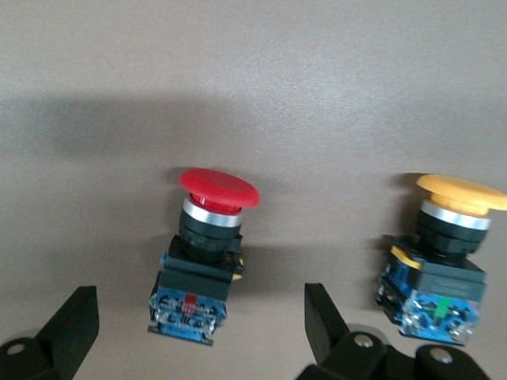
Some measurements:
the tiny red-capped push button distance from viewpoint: 15.4 cm
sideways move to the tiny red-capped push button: 0.8 cm to the right
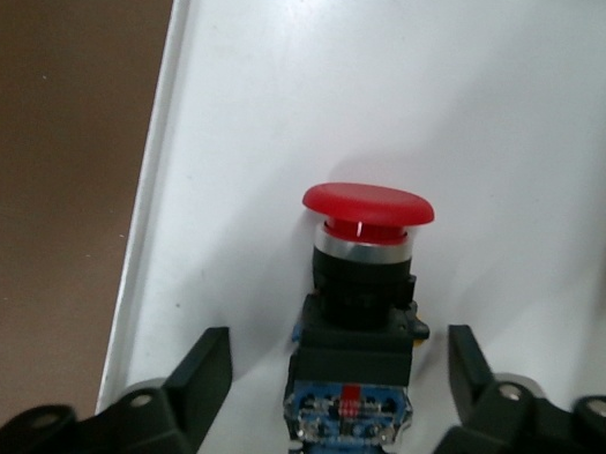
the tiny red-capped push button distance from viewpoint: 11.6 cm
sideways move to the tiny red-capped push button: 1.1 cm to the right
